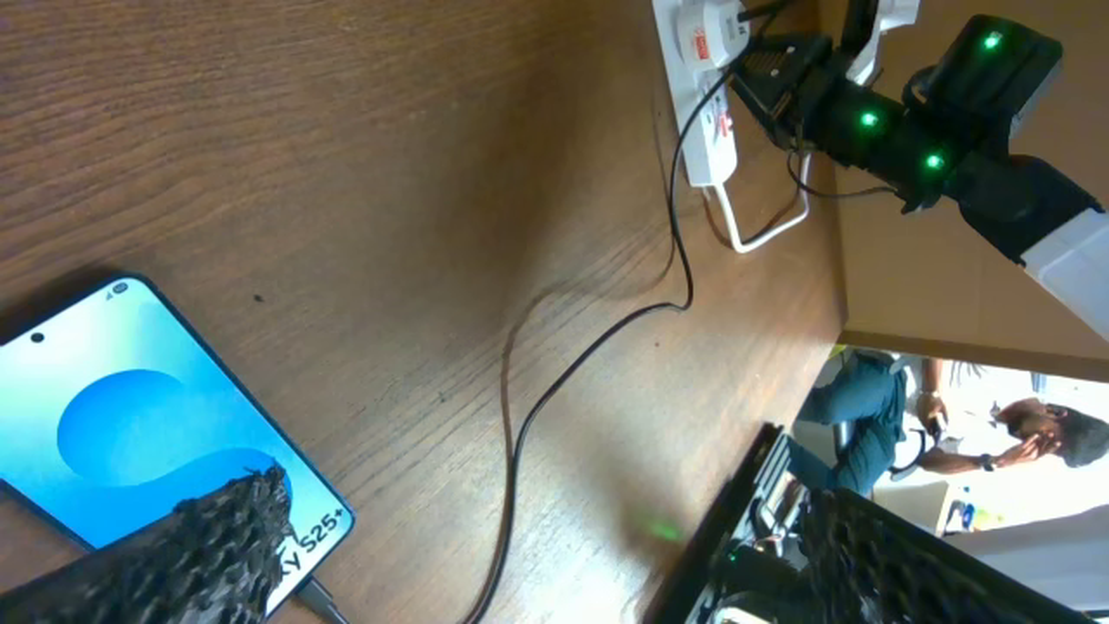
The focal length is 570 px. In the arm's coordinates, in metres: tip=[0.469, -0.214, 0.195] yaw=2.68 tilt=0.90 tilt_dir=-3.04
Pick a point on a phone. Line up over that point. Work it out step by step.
Phone: at (136, 425)
Where the gripper would land: (205, 384)
Offset right in the picture ≈ -0.024 m
Offset up in the picture ≈ -0.013 m
Picture right, in the arm's axes = (cos(yaw), sin(yaw)) = (cos(2.68), sin(2.68)) = (-0.895, 0.445)
Picture up, in the arm's axes = (-sin(yaw), cos(yaw)) = (-0.445, -0.895)
Move = offset right × picture right + offset up × picture up = -0.024 × (-0.895, 0.445) + (-0.013) × (-0.445, -0.895) = (0.027, 0.001) m
Target = tip + move = (0.469, -0.214) + (0.027, 0.001) = (0.496, -0.213) m
Distance to move = √(0.027² + 0.001²) = 0.027 m
Lined up before the move (within 0.02 m)? 0.027 ≥ 0.02, so no
